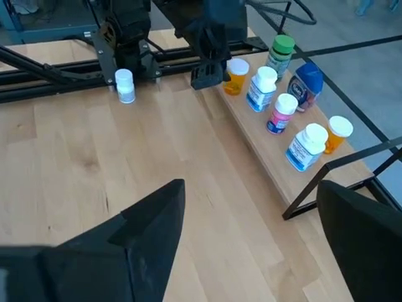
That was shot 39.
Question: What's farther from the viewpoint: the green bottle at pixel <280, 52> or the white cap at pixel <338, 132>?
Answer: green bottle

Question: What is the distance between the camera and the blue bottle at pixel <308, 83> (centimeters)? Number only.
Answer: 53.4

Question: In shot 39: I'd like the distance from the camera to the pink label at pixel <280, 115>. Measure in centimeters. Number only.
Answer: 49.2

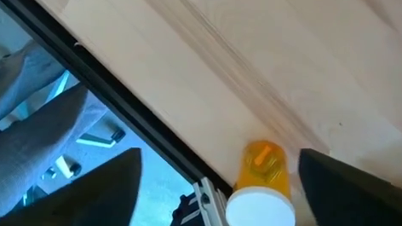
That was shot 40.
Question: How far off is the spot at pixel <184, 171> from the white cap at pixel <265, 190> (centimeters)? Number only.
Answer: 10.3

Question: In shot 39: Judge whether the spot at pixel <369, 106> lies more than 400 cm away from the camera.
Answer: no

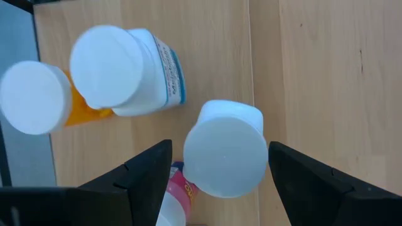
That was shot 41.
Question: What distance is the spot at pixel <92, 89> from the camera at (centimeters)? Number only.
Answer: 10.1

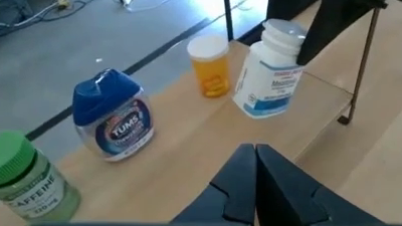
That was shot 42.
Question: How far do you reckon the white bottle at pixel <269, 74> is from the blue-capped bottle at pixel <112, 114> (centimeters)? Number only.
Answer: 14.0

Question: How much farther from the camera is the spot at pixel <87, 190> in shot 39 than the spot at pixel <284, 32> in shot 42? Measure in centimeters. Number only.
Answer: 22.3

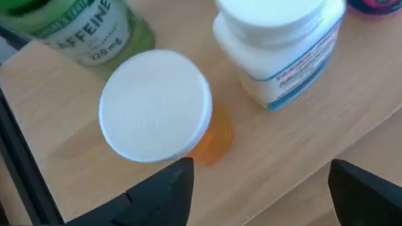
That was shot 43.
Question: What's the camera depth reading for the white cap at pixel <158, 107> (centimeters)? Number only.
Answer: 10.7

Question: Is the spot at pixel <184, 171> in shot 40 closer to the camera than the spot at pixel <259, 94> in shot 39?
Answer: yes

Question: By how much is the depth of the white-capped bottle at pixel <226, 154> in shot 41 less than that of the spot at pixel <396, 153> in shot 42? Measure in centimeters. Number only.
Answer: 25.8

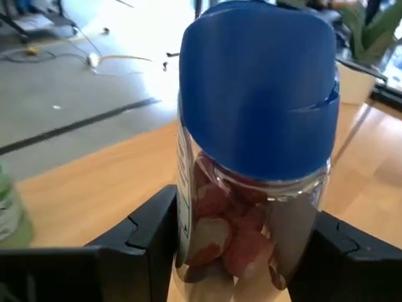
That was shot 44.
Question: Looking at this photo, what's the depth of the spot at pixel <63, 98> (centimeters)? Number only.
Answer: 198.6

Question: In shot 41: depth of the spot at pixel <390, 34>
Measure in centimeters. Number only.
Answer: 19.1

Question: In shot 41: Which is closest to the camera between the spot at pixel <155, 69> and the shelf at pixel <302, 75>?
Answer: spot at pixel <155, 69>

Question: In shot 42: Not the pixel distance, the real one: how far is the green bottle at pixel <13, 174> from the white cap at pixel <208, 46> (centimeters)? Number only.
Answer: 22.1

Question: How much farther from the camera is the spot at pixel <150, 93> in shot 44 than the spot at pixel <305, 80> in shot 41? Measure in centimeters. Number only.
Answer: 202.4

